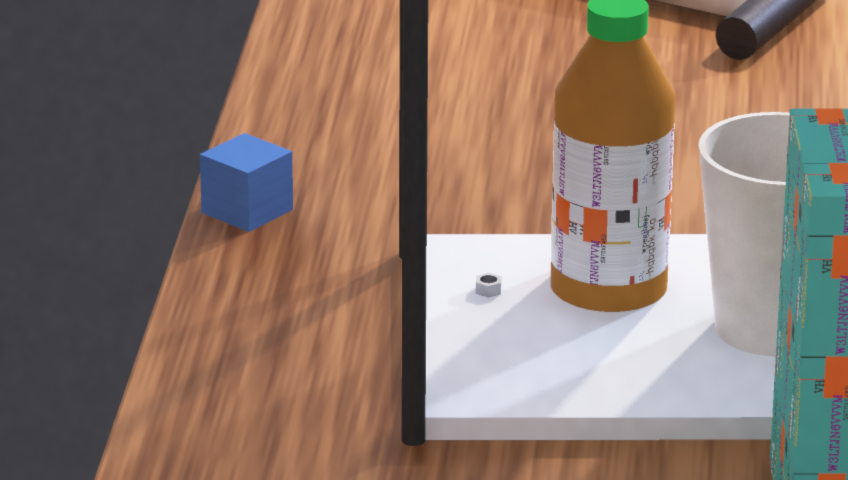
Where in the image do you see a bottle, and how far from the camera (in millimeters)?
(612, 166), 1796 millimeters

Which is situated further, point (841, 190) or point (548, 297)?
point (548, 297)

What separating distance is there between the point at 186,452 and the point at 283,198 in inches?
10.00

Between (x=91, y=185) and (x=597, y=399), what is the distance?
1.826 metres

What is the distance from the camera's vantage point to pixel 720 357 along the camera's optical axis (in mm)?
1792

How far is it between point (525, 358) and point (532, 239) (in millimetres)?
128

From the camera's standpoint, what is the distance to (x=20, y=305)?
10.862ft

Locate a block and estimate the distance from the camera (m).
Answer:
(246, 182), 1.924 m

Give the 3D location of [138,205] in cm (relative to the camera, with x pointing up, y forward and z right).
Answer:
(3.3, 349.2, -27.4)

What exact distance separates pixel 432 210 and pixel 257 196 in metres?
0.097

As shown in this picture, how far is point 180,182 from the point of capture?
3537 millimetres

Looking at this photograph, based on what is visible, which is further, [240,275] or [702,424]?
[240,275]

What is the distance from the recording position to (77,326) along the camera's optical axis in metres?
3.276

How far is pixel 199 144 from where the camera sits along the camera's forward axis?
11.852 feet

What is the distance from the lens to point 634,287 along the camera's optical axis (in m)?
1.830

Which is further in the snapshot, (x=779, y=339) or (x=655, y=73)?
(x=655, y=73)

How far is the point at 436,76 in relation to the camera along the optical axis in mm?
2114

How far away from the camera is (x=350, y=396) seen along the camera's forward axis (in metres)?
1.781

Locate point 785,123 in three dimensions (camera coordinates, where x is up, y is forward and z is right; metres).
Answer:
(0.058, 1.807, 0.179)
